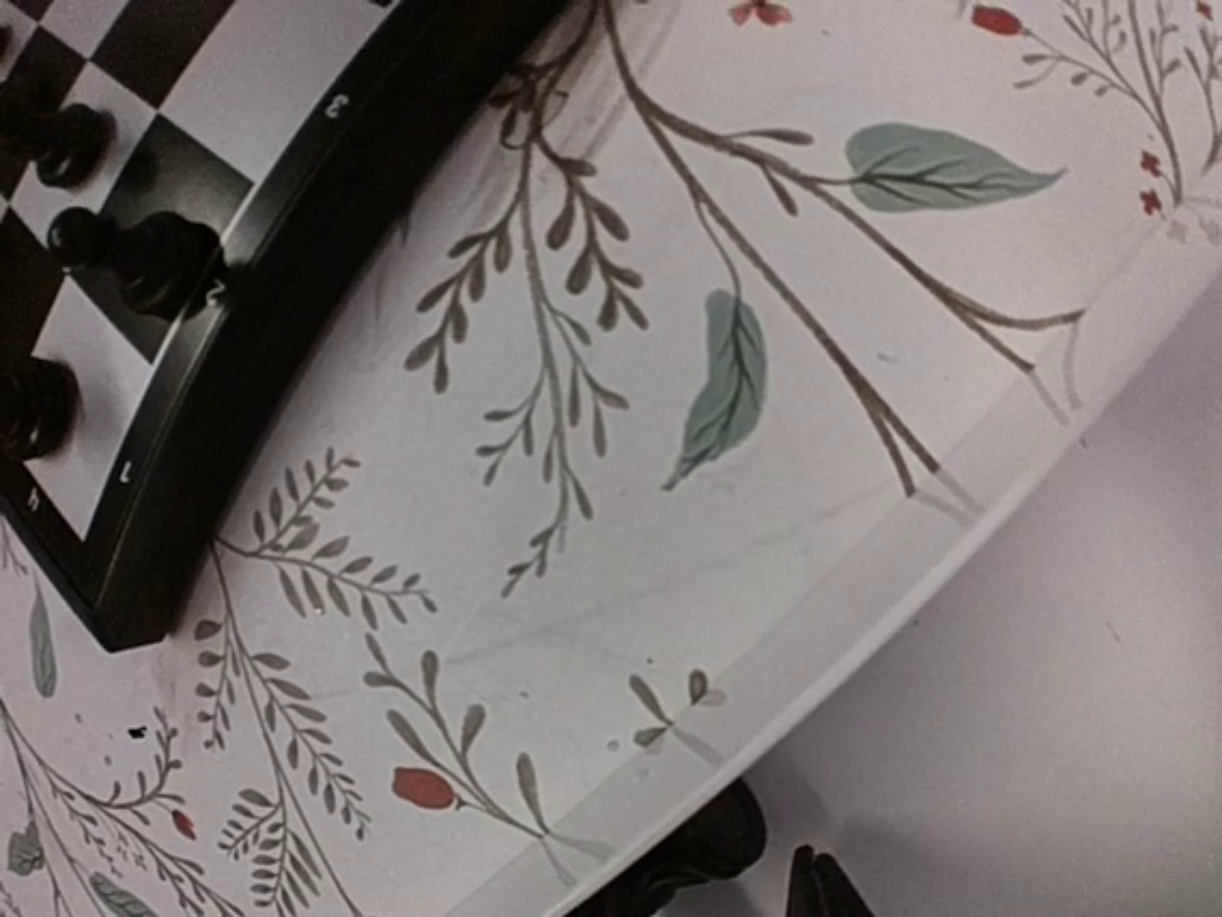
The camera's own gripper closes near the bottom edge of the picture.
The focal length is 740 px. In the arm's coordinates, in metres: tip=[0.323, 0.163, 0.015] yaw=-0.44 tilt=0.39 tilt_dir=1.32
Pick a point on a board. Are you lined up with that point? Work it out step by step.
Board: at (270, 117)
Where the gripper would land: (702, 875)
Offset right in the image ≈ -0.059 m
Offset up in the image ≈ 0.111 m
Image right, in the arm's axes = (cos(yaw), sin(yaw)) = (cos(-0.44), sin(-0.44)) = (0.905, -0.426)
Image up, in the arm's axes = (-sin(yaw), cos(yaw)) = (0.426, 0.905)
Move = offset right * image right + offset up * image up = -0.059 * (0.905, -0.426) + 0.111 * (0.426, 0.905) = (-0.006, 0.126) m
Target = tip + move = (0.323, 0.163) + (-0.006, 0.126) = (0.317, 0.289) m
Distance to move = sqrt((-0.006)^2 + 0.126^2) = 0.126 m
Lined up (within 0.02 m)? 0.126 >= 0.02, so no
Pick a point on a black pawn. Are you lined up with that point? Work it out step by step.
Black pawn: at (160, 259)
Where the gripper would land: (702, 875)
Offset right in the image ≈ -0.073 m
Offset up in the image ≈ 0.090 m
Image right, in the arm's axes = (cos(yaw), sin(yaw)) = (cos(-0.44), sin(-0.44)) = (0.905, -0.426)
Image up, in the arm's axes = (-sin(yaw), cos(yaw)) = (0.426, 0.905)
Move = offset right * image right + offset up * image up = -0.073 * (0.905, -0.426) + 0.090 * (0.426, 0.905) = (-0.028, 0.113) m
Target = tip + move = (0.323, 0.163) + (-0.028, 0.113) = (0.295, 0.276) m
Distance to move = sqrt((-0.028)^2 + 0.113^2) = 0.116 m
Lined up (within 0.02 m)? 0.116 >= 0.02, so no
